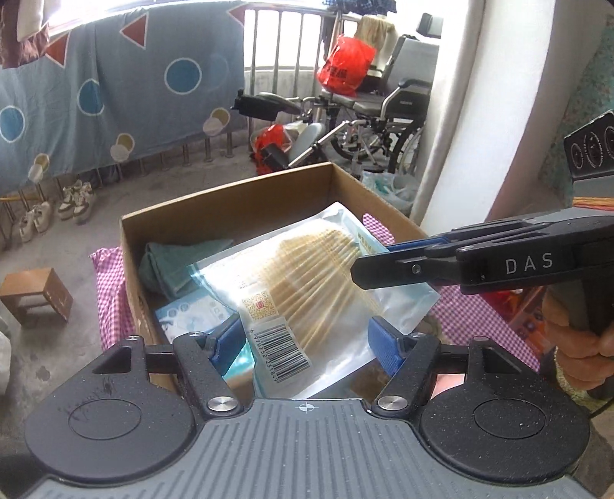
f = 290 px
[request] 20 cm: is the open cardboard box at (230, 200) farther than that from the camera? Format: JSON
[reply] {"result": true}
[request] farther from camera: the white pillar at (495, 115) or the wheelchair at (384, 108)? Format: JSON
[reply] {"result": "wheelchair"}
[request] the camera and the folded green towel at (169, 265) less than 20 cm apart? Format: JSON
[reply] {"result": false}
[request] Is the camera more than 20 cm away from the pale blue pack at (192, 313)? Format: JSON
[reply] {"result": true}
[request] Can you tell how far the red plastic bag at (345, 65) is from the camera in cm? Format: JSON
[reply] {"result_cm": 118.2}
[request] Where along the depth axis is the blue sheet at (115, 96), counting from the camera in cm? Format: JSON
[reply] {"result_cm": 110.2}
[request] I'd like the distance from the camera to pixel (158, 162). (Unit: cm) Format: JSON
[reply] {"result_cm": 154.7}
[request] From where this photo was taken, how far away is pixel (351, 303) in cm? Format: JSON
[reply] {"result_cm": 15.0}
